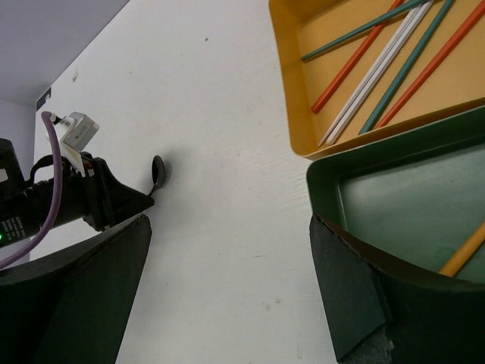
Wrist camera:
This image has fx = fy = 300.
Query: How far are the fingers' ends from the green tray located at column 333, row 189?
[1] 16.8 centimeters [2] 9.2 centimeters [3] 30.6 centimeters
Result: 1
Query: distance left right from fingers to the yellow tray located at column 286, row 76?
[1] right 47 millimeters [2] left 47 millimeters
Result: 1
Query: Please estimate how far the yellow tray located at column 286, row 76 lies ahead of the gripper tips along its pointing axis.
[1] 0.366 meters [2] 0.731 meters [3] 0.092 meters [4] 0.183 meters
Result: 4
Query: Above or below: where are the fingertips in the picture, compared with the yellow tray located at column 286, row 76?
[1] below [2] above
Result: 1
